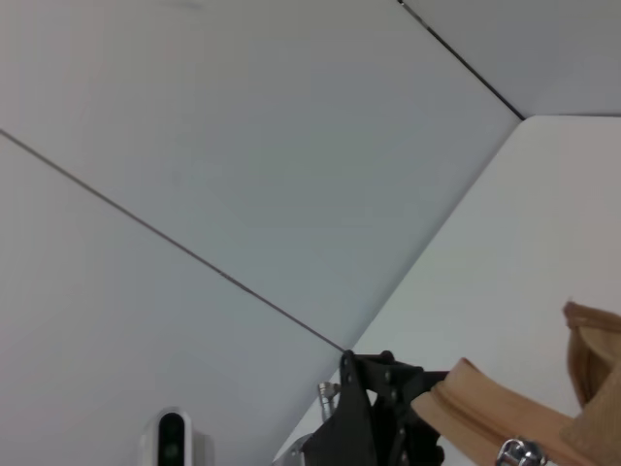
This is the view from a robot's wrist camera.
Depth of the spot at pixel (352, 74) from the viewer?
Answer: around 744 millimetres
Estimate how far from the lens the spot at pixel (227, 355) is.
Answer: around 773 millimetres
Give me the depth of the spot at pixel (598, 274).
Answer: around 535 millimetres
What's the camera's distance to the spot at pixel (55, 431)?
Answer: around 732 millimetres
